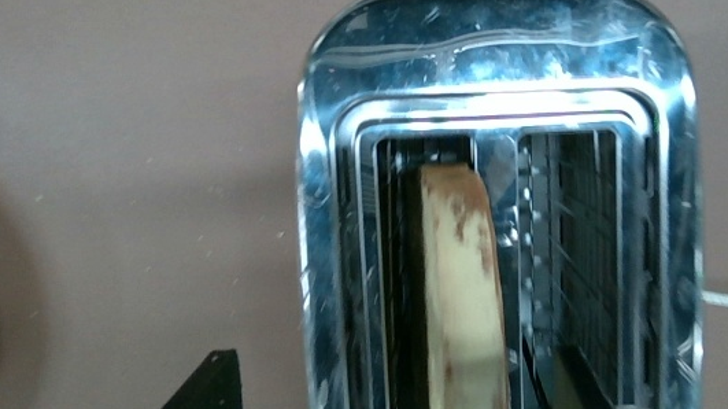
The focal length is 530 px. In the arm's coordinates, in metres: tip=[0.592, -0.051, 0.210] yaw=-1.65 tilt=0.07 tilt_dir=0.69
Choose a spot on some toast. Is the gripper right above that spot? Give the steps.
Toast: pixel (466, 328)
Spot straight below the gripper: (410, 304)
Offset right in the picture ≈ 0.021 m
Offset up in the picture ≈ 0.013 m, after correcting for the viewing angle (in raw pixels, the point is below the landing spot)
Picture right, in the arm's axes = (cos(yaw), sin(yaw)) = (cos(-1.65), sin(-1.65)) = (-0.079, -0.997)
Picture up, in the arm's axes = (-sin(yaw), cos(yaw)) = (0.997, -0.079)
Move = offset right × picture right + offset up × picture up = 0.021 × (-0.079, -0.997) + 0.013 × (0.997, -0.079) = (0.011, -0.022) m
Goal = tip + move = (0.592, -0.051) + (0.011, -0.022) = (0.603, -0.073) m
Length of the move = √(0.011² + (-0.022)²) = 0.025 m
Lined up (within 0.02 m)? 0.025 ≥ 0.02, so no
